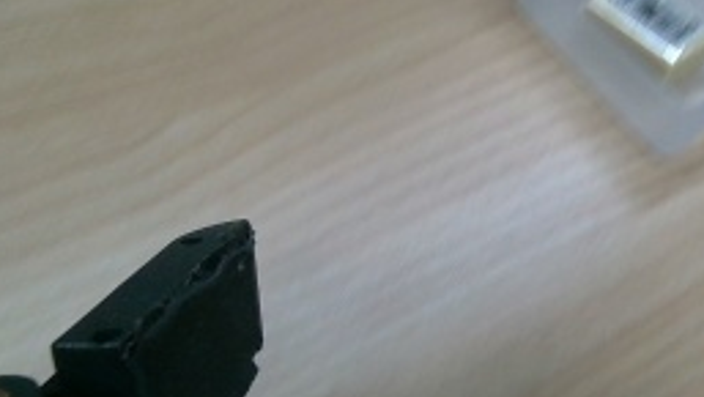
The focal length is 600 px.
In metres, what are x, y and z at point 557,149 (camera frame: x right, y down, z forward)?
(0.055, -0.013, 0.154)

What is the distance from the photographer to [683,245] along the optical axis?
13.6 centimetres

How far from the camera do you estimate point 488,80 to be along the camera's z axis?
168 millimetres

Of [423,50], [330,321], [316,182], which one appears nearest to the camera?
[330,321]

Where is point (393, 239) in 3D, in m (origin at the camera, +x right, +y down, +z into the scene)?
(0.010, 0.010, 0.142)

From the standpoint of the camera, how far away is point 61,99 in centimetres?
17.0

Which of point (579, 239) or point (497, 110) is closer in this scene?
point (579, 239)

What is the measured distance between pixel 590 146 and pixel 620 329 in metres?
0.052

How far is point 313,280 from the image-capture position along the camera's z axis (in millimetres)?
137

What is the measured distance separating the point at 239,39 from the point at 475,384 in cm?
11.8

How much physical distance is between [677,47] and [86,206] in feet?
0.522

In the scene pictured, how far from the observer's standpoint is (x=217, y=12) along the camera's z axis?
187 mm

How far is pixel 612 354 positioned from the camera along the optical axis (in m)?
0.123

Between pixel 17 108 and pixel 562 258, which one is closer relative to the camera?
pixel 562 258

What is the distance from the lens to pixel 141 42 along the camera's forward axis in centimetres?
18.1

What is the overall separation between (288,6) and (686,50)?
11.7 cm

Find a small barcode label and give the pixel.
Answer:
(653, 20)

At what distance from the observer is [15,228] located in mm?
149
